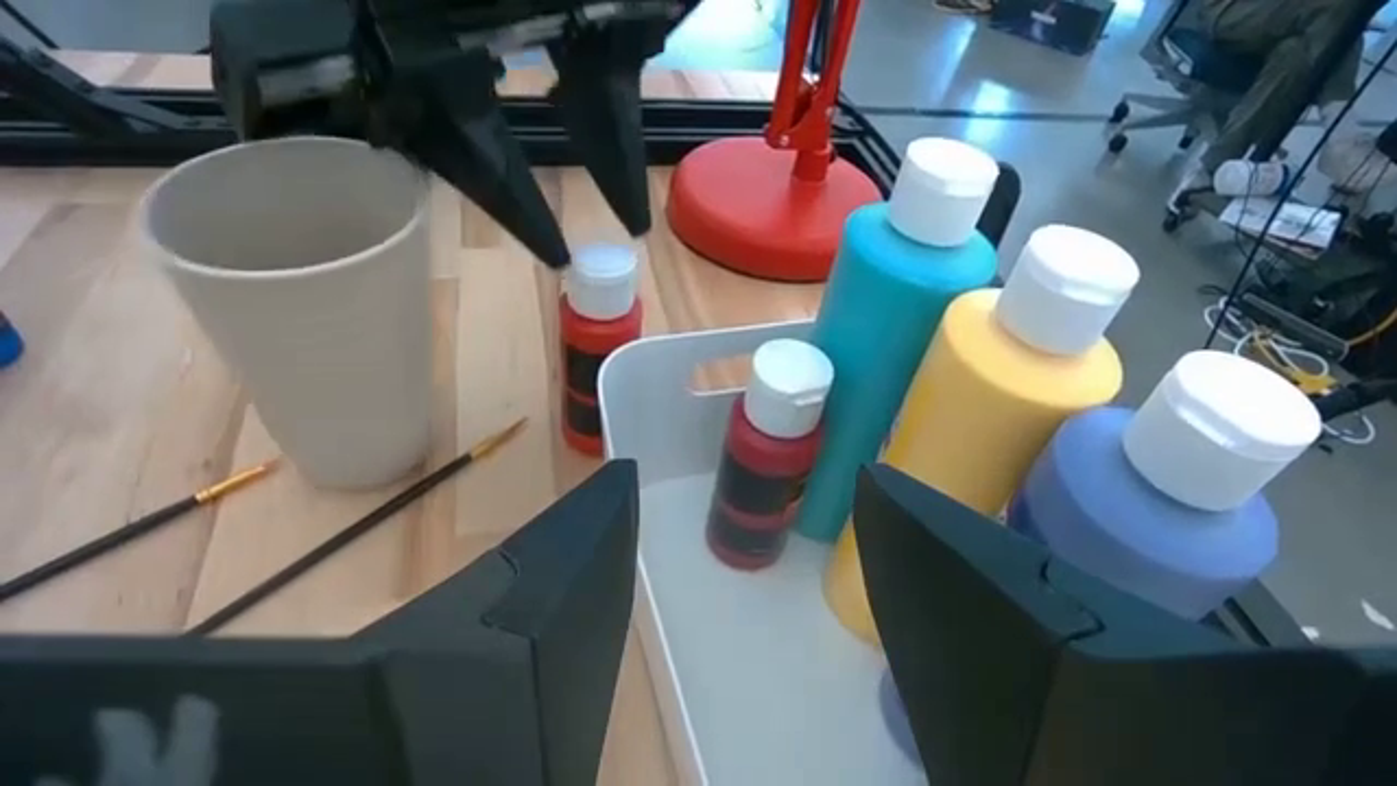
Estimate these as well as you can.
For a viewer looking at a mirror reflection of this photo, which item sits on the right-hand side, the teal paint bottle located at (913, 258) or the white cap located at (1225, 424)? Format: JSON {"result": "the teal paint bottle"}
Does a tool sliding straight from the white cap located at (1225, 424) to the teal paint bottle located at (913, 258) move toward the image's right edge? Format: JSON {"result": "no"}
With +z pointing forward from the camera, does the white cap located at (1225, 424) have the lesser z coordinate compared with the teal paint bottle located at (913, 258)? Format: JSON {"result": "yes"}
